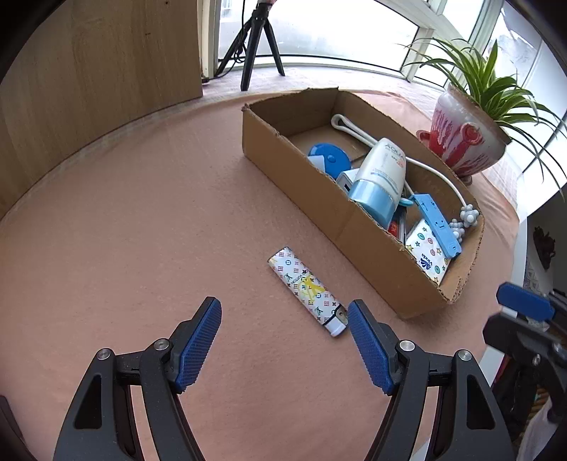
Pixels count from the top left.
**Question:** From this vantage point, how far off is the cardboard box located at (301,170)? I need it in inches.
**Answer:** 6.5 in

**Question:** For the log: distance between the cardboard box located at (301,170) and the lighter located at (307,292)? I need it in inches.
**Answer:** 3.7 in

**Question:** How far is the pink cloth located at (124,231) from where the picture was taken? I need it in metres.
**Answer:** 0.168 m

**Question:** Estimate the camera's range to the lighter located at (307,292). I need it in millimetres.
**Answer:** 156 mm

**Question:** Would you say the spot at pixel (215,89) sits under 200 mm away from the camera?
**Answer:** no

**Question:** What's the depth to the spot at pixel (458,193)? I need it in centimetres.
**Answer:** 18.2 cm

